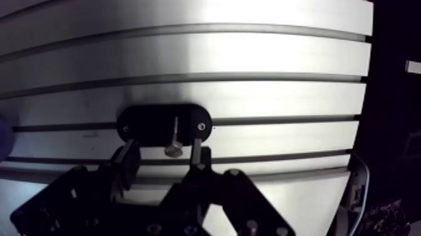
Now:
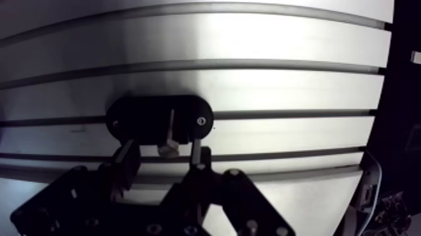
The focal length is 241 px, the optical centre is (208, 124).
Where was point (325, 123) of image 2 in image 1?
[313, 128]
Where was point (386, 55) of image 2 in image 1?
[367, 65]
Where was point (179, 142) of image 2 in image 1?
[183, 144]
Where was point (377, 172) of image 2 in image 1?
[365, 173]
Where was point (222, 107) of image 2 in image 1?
[220, 114]
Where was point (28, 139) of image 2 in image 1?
[41, 144]
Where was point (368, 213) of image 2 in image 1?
[358, 213]
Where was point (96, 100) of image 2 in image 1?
[108, 108]
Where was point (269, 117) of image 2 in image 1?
[262, 123]
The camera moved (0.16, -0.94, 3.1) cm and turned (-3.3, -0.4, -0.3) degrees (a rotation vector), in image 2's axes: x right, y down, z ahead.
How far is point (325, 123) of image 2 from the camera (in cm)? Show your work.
Same point in image 1: (313, 128)
Lens distortion: too large to triangulate
Depth ≈ 23.6 cm
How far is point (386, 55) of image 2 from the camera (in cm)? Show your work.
Same point in image 1: (367, 65)
Lens distortion: too large to triangulate
Depth ≈ 19.8 cm
